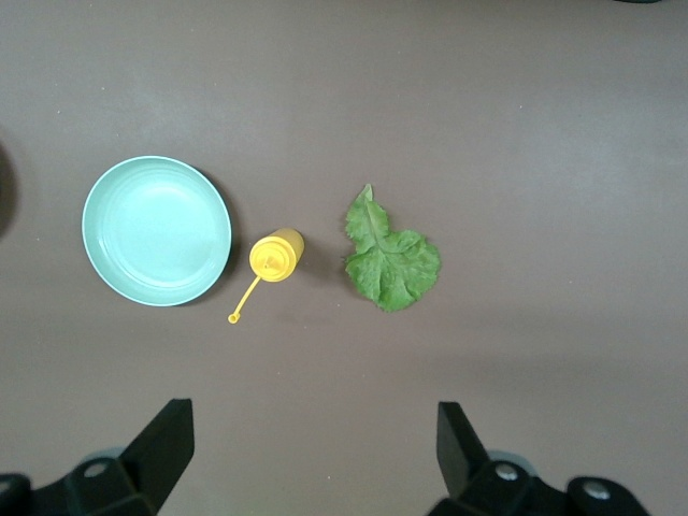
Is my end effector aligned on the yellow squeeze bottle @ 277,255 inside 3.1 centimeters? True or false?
False.

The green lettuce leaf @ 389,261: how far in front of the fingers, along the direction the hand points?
Something like 39.9 centimeters.

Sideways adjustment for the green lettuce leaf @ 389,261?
Best guess: 7.2 centimeters right.

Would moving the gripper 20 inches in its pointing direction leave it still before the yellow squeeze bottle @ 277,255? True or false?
False.

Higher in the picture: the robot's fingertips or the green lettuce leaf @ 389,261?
The green lettuce leaf @ 389,261 is higher in the picture.

